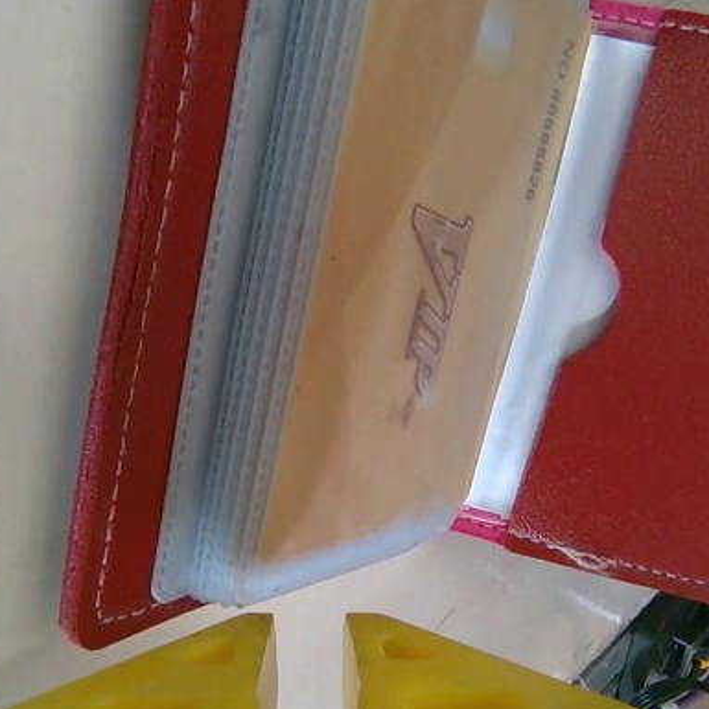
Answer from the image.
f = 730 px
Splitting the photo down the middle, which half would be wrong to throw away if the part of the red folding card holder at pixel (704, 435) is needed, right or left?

Right.

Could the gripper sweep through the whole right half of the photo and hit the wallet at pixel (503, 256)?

Yes.

